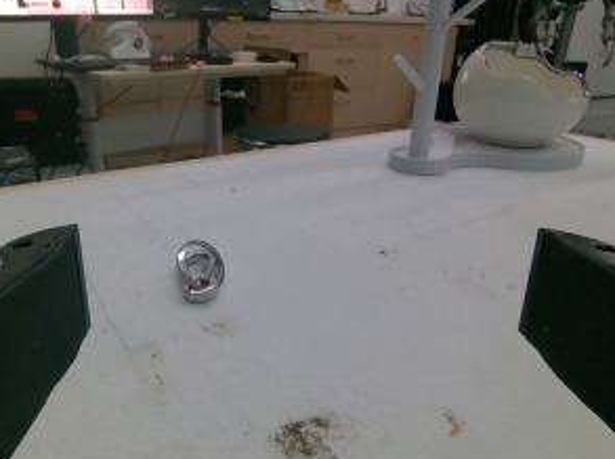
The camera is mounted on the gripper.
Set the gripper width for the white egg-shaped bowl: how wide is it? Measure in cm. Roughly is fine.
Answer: 13 centimeters
